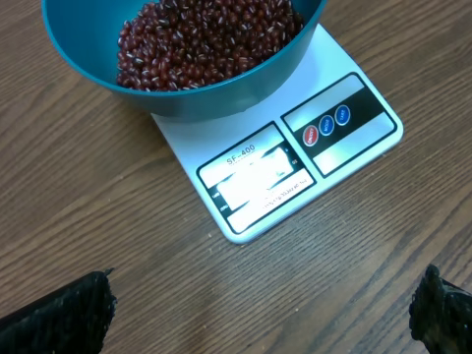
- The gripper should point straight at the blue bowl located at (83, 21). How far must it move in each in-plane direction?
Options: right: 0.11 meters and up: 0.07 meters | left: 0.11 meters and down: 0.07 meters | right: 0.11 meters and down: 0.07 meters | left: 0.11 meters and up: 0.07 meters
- left: 0.11 meters and up: 0.07 meters
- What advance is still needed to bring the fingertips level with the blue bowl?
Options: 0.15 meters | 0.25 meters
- 0.15 meters
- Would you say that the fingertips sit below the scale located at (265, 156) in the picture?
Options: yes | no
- yes
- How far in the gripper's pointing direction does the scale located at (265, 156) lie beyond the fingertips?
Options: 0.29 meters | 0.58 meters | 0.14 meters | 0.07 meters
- 0.14 meters
